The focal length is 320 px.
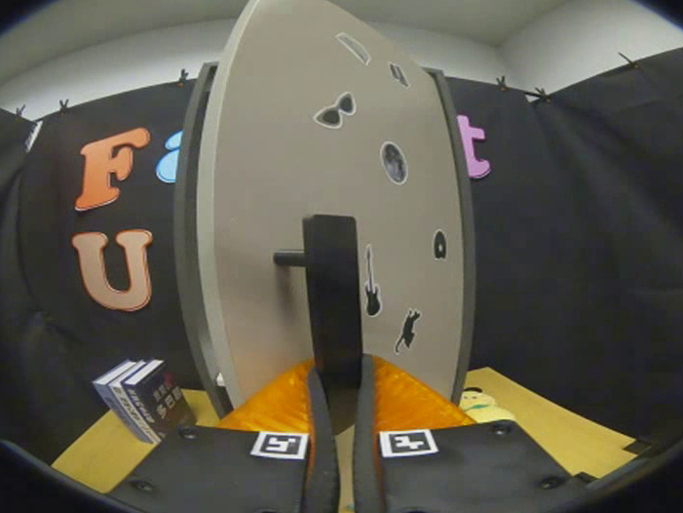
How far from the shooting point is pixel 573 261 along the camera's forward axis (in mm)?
966

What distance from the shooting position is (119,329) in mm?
757

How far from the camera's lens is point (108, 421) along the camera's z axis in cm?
49.5

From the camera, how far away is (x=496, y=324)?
93.8 centimetres

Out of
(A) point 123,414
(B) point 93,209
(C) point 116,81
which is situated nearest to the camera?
(A) point 123,414

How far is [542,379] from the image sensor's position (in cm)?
96.9

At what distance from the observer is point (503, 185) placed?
0.947 meters

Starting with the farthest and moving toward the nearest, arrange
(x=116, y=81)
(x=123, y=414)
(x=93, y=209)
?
(x=116, y=81)
(x=93, y=209)
(x=123, y=414)

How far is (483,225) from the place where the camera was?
0.930 m

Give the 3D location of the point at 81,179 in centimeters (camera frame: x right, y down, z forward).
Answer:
(-85.1, -28.2, 75.4)

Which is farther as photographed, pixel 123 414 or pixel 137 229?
pixel 137 229

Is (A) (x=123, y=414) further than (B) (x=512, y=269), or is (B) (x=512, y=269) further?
(B) (x=512, y=269)

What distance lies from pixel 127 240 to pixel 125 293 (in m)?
0.173

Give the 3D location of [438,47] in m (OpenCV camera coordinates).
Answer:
(0.607, -1.507, 1.524)

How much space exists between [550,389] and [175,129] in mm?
1703

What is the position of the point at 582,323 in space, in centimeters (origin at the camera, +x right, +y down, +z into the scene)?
(87.8, 28.4, 90.1)

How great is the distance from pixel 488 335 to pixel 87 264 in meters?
1.290

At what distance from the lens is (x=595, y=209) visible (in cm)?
87.0

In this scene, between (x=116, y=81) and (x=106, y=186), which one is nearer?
(x=106, y=186)

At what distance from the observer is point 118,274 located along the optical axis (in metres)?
0.760

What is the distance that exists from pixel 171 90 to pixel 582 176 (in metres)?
1.501

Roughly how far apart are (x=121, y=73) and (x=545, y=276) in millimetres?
2452

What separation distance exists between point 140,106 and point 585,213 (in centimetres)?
162.1
